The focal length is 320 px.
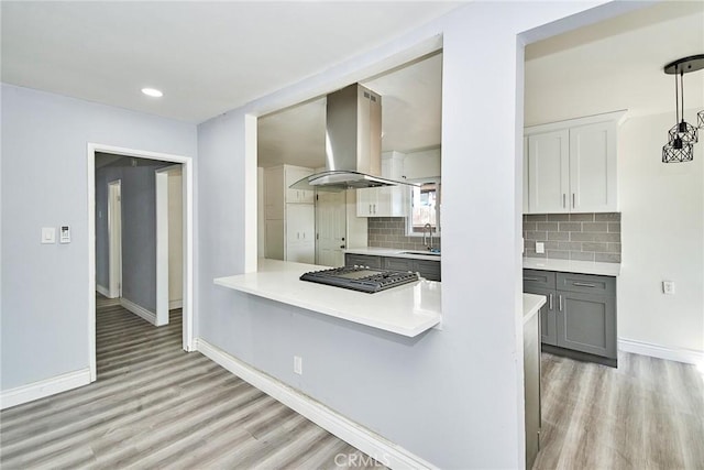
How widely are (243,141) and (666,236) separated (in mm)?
4023

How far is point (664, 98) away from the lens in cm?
270

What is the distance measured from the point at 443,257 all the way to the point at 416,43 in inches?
43.4

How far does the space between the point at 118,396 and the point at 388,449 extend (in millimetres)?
2133

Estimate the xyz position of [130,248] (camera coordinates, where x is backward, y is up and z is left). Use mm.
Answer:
(-4883, -199, 3335)

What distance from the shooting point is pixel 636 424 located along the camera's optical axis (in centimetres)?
214

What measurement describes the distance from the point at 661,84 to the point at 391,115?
2.02m

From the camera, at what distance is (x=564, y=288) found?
3.15 meters

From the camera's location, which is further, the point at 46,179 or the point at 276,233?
the point at 276,233

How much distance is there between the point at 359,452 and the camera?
1919mm

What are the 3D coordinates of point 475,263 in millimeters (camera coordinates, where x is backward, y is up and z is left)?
(-1457, -128, -556)

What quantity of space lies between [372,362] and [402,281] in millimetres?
594

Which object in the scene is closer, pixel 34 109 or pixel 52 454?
pixel 52 454

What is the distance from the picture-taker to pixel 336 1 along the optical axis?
1.46 m

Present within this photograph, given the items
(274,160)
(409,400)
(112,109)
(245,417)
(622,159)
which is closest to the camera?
(409,400)

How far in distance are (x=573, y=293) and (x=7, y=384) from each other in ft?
15.5

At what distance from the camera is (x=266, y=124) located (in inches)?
129

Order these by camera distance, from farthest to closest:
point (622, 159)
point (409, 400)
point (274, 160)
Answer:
point (274, 160)
point (622, 159)
point (409, 400)

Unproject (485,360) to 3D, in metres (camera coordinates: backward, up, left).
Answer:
(-1.44, -0.56, -0.59)

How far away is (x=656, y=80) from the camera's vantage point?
7.64 feet

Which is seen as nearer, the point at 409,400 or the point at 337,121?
the point at 409,400

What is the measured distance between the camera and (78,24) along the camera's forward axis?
5.35 feet

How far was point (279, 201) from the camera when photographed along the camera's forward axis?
5.41m
